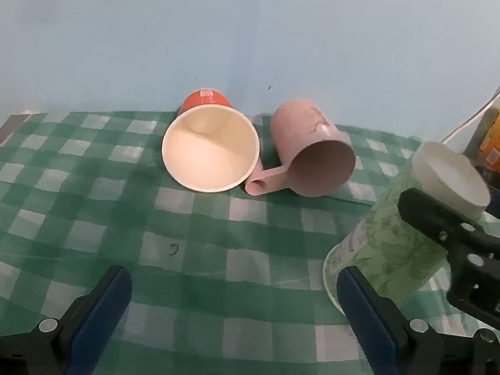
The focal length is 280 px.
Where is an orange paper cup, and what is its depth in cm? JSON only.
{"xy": [210, 153], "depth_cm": 29.5}
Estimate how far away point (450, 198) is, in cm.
11.3
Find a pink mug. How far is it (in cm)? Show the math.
Pixel: (313, 162)
Endpoints: (274, 145), (351, 175)
Span in the image = √((351 − 274)² + (175 − 145)²) = 83 px
Physical span ≈ 8.8 cm
Depth = focal length × physical span / span in the image = 280 × 8.8 / 83 = 29.7 cm
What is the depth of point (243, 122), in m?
0.237
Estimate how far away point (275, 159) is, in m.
0.323
